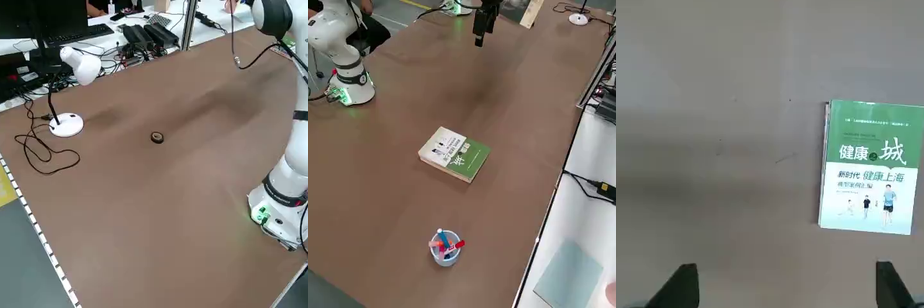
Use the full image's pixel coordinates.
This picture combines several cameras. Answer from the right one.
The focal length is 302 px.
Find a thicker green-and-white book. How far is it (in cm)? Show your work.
Location: (873, 166)
Endpoints: (865, 231), (876, 103)
Apparent span = sqrt((876 - 865)**2 + (231 - 103)**2) = 128 px
Actual span ~ 23.9 cm
Depth = focal length * actual span / apparent span = 302 * 23.9 / 128 = 56.4 cm
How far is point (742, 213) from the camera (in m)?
0.603
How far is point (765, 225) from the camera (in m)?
0.607
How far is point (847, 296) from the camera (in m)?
0.631
